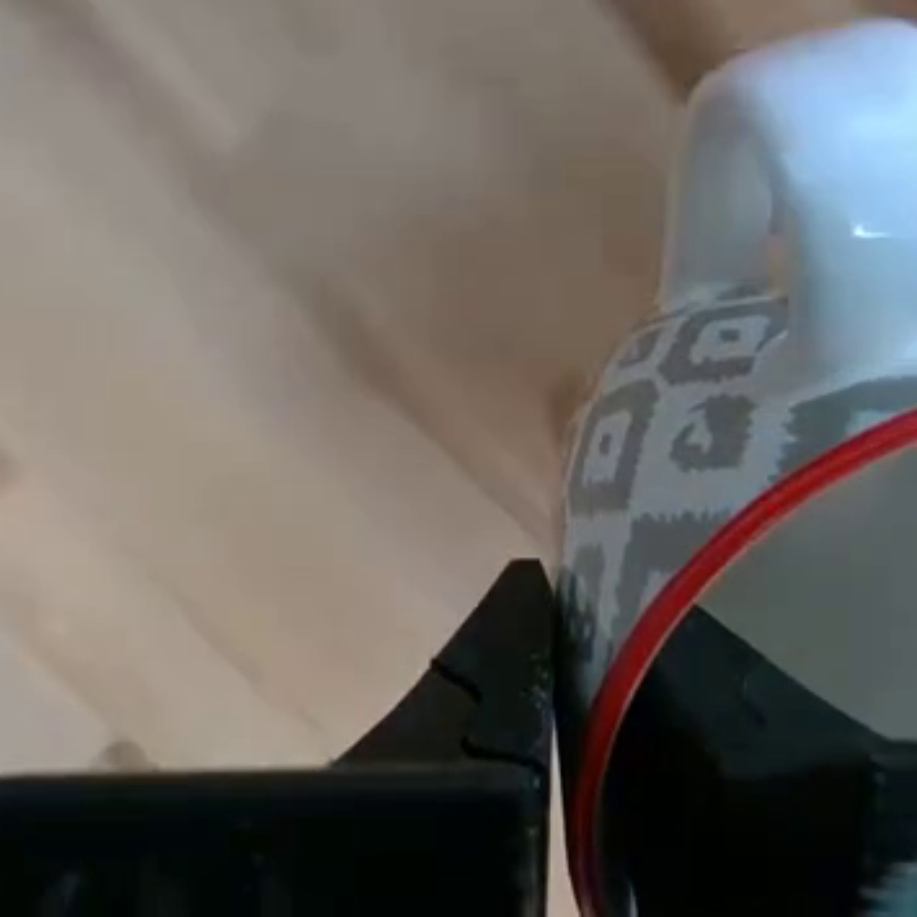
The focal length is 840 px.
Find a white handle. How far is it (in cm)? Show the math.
Location: (835, 130)
Opposite edges: (786, 43), (861, 368)
Span in the image = sqrt((861 - 786)^2 + (368 - 43)^2) = 334 px
Physical span ≈ 3.2 cm
Distance = focal length * physical span / span in the image = 840 * 3.2 / 334 = 8.0 cm
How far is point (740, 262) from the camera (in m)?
0.110
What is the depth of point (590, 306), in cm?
20.5
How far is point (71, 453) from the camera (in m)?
0.215
